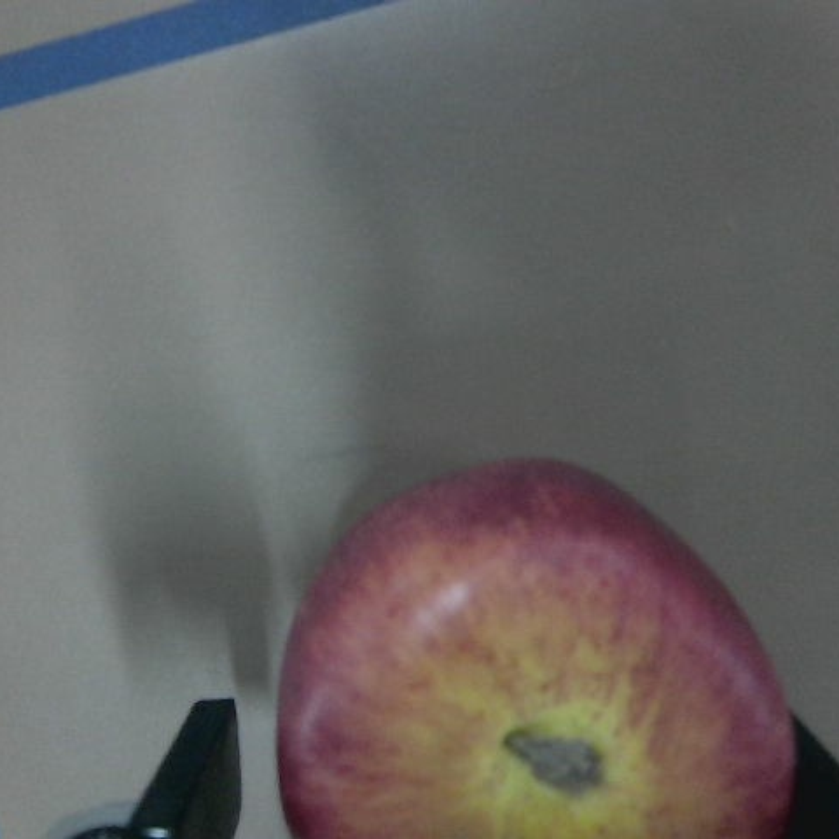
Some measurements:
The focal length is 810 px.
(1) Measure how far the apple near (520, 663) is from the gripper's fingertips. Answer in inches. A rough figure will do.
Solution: Roughly 3 inches.
